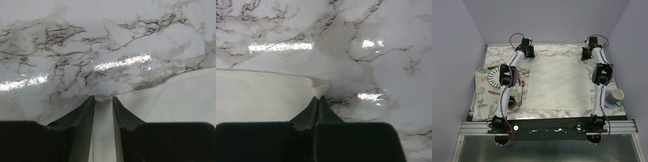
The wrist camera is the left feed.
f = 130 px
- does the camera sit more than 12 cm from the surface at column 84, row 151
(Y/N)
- N
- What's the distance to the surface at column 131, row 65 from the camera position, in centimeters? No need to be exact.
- 16 cm
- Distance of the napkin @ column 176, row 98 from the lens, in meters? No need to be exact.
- 0.19 m
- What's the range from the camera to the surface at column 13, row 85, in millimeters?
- 126 mm
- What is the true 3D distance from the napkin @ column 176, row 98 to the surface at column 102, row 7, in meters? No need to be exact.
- 0.16 m
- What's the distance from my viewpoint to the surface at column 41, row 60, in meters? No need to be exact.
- 0.13 m
